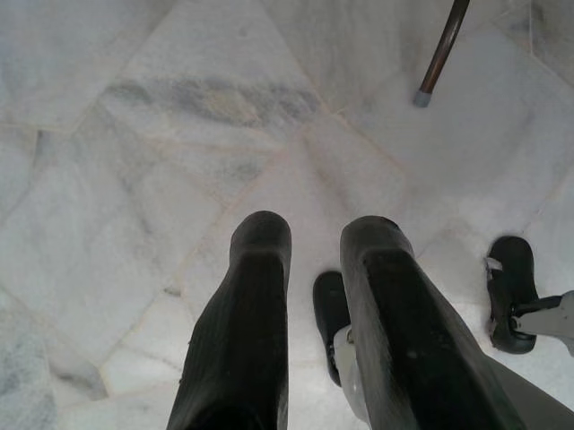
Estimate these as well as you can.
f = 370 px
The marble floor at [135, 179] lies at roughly 639 mm from the camera.
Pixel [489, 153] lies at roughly 605 mm from the camera.
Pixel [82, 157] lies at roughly 646 mm from the camera.
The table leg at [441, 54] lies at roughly 536 mm from the camera.
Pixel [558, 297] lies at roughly 482 mm from the camera.
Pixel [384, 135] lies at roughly 613 mm from the camera.
